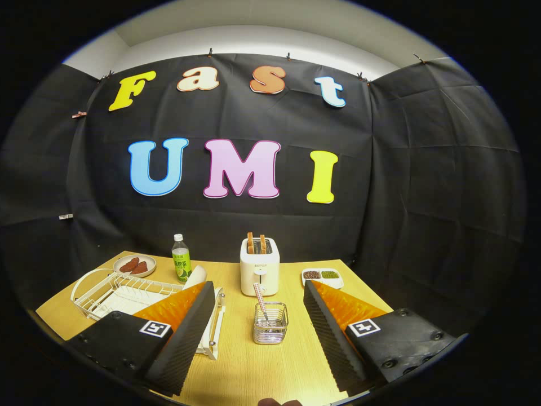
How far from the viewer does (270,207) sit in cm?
82.7

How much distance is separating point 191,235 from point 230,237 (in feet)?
0.596

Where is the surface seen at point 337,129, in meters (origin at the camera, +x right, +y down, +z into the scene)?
(0.357, -0.443, 0.859)

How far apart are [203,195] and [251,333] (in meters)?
0.632

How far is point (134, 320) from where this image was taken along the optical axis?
0.183 ft

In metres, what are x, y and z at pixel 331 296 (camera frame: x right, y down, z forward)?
(0.043, 0.074, 0.107)

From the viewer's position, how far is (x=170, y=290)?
1.589 ft

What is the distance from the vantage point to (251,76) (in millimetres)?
741

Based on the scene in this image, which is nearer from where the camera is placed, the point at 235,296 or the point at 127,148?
the point at 235,296

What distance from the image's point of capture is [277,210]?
837mm

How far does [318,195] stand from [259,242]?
0.403 meters

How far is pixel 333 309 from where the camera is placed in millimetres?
91

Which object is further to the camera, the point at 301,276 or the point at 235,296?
the point at 301,276

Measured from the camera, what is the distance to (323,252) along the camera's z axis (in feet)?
3.019

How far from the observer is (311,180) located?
85.8cm

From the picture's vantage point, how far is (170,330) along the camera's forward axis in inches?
2.31

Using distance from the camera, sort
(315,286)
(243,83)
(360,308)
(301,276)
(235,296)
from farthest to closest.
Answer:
(243,83) > (301,276) > (235,296) > (315,286) > (360,308)

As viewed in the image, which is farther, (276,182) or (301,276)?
(276,182)

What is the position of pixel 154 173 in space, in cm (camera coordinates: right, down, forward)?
(-51.9, -15.7, 70.7)

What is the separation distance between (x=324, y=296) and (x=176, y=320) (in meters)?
0.099

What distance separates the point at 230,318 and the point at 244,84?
3.614 ft

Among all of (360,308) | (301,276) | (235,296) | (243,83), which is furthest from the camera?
(243,83)

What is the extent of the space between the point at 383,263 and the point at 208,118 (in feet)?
3.957
